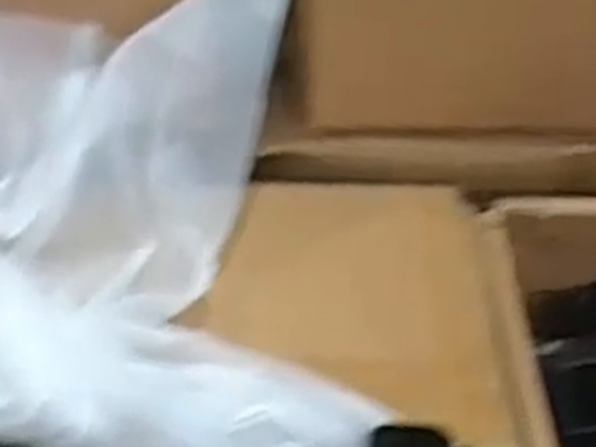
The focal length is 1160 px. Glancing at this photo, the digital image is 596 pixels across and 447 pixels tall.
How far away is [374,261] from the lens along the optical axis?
839 millimetres

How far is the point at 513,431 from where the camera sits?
75.9cm

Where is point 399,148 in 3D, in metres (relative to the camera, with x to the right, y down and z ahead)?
(0.081, -0.060, 0.928)

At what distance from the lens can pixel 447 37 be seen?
889mm

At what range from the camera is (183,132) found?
2.640 feet

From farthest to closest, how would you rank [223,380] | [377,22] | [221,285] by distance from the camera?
[377,22], [221,285], [223,380]

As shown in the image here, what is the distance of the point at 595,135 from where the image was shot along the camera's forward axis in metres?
0.910

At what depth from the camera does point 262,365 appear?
674 millimetres

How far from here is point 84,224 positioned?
809 mm

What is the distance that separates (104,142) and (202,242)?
0.099 meters

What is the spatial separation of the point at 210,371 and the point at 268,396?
1.41 inches

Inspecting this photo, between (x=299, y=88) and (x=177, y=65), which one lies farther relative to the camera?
(x=299, y=88)

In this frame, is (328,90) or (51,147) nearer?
(51,147)

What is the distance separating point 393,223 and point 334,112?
0.115 m

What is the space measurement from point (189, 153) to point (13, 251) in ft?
0.454

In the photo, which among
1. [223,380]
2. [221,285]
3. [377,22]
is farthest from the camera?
[377,22]

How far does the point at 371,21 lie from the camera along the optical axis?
88.6cm

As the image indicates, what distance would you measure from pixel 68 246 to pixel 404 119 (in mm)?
286

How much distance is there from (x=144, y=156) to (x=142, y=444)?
0.883ft

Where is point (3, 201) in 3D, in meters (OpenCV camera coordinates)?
(-0.198, -0.015, 0.778)

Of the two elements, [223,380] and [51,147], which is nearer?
[223,380]

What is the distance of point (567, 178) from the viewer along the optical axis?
3.061 ft

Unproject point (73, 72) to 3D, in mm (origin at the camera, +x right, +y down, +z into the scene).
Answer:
(-164, -110, 842)
